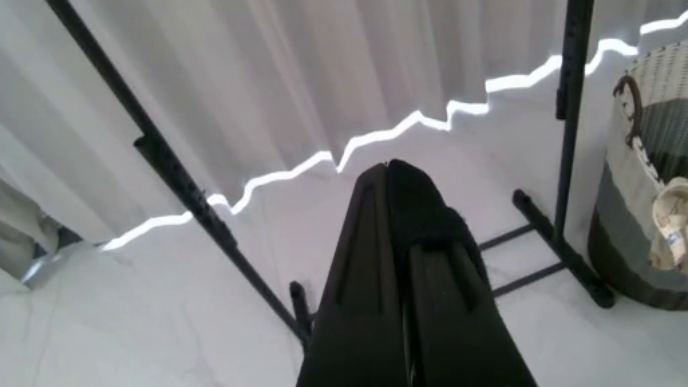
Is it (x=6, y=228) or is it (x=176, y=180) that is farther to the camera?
(x=6, y=228)

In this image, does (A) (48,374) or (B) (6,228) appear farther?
(B) (6,228)

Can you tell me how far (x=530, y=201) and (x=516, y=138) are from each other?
31.6cm

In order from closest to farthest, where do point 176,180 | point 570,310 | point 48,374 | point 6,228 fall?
point 176,180 < point 570,310 < point 48,374 < point 6,228

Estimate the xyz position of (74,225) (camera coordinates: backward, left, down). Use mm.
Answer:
(-1562, 962, 115)

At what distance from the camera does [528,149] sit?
1.43 metres

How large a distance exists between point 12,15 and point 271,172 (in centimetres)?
87.2

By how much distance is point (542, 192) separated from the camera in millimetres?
1304

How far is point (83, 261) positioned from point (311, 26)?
117.4 cm

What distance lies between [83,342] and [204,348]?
1.431 feet

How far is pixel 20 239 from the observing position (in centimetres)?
157.9

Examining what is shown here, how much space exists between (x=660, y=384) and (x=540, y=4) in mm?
1199

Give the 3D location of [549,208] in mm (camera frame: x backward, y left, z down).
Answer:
(-1260, -604, 44)

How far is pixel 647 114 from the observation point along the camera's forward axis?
99.8 centimetres

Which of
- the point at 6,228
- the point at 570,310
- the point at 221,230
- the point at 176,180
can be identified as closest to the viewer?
the point at 176,180

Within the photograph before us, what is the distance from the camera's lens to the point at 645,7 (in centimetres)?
157.6

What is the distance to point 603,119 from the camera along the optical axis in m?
1.43

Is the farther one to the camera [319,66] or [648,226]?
[319,66]

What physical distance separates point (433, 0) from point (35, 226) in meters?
1.58

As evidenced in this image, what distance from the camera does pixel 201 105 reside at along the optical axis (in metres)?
1.41

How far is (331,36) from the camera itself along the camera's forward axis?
135.3cm

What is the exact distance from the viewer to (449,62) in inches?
59.32

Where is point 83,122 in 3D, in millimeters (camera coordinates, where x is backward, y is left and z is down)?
(-1352, 805, -220)
